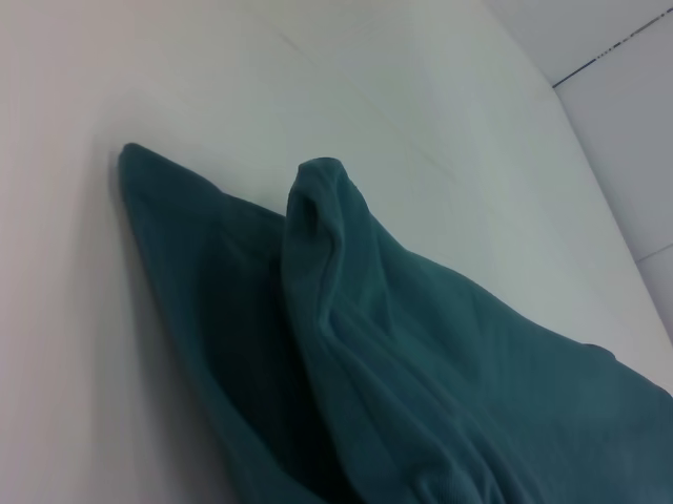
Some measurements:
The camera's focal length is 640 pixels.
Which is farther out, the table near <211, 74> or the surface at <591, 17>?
The surface at <591, 17>
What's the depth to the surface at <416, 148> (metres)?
Approximately 0.48 metres
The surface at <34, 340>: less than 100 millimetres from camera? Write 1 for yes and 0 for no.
0
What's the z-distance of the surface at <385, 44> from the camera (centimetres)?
Approximately 55 centimetres
